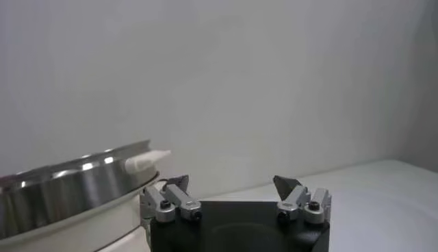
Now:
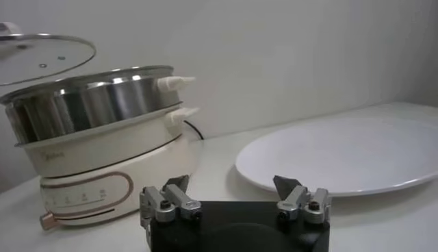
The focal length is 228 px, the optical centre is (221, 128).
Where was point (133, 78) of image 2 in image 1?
[106, 161]
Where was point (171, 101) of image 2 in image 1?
[148, 178]
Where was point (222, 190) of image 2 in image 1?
out of view
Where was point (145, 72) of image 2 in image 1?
[118, 153]
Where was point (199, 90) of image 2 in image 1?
[188, 148]
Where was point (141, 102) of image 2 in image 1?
[113, 186]
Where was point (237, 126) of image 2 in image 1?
[228, 184]
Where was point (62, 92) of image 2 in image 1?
[22, 185]
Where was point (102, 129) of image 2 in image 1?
[65, 222]
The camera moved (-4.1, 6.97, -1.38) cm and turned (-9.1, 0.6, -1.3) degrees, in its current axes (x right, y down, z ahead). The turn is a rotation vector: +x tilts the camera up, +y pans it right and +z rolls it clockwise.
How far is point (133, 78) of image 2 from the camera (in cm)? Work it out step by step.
Same point in image 1: (106, 161)
Lens distortion: small
Corrected for the turn = (106, 161) rotated by (9.1, -0.6, 1.3) degrees = (104, 122)
Shift in y = 122 - 78 = 44 px
Pixels from centre = 122 - 128 = -6 px
Depth = (focal length * move down - pixels from centre * move ahead) / shift = (228 * 6.97 - (-6) * (-1.38)) / 44 = (1589.16 - 8.28) / 44 = 1580.88 / 44 = 35.9 cm
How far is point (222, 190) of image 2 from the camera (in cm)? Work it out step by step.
Same point in image 1: out of view, so can't triangulate
Estimated depth ≈ 36.7 cm
